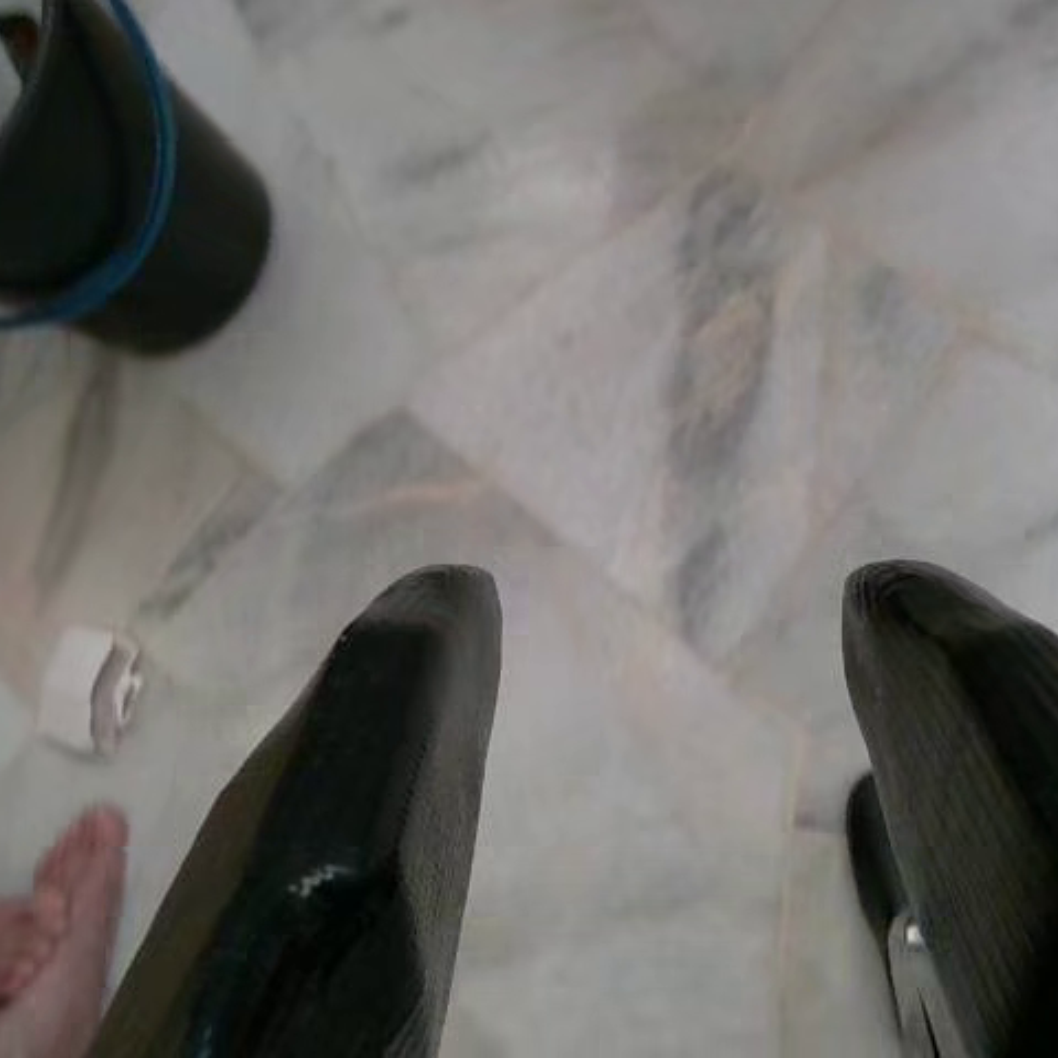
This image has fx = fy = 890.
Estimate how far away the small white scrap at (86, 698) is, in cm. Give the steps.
Physical size ≈ 10.5 cm
Opposite edges: (71, 748), (108, 632)
Size in pixels = √((108 − 71)² + (748 − 632)²) = 122 px
Distance from the camera = focal length × physical size / size in pixels = 890 × 10.5 / 122 = 76.6 cm
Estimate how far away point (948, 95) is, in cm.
69.3
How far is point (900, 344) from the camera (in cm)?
66.5
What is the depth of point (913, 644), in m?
0.080
